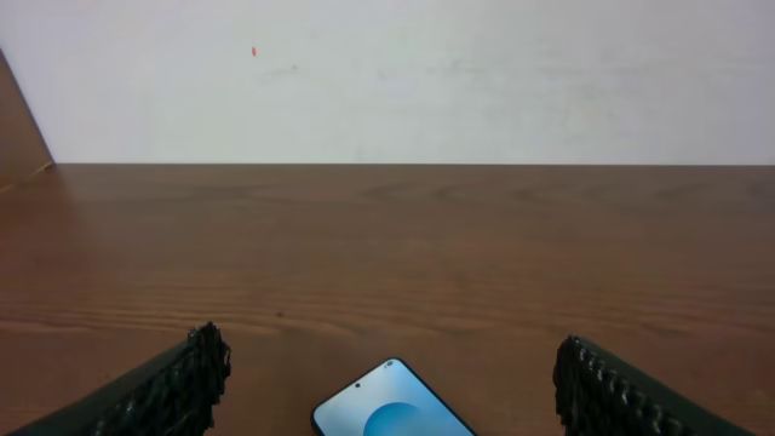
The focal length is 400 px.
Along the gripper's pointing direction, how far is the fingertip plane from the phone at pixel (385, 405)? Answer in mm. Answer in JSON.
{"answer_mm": 107}
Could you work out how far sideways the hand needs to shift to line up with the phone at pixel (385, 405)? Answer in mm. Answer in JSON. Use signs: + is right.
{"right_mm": -3}
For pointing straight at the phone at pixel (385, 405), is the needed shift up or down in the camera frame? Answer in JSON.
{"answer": "down"}
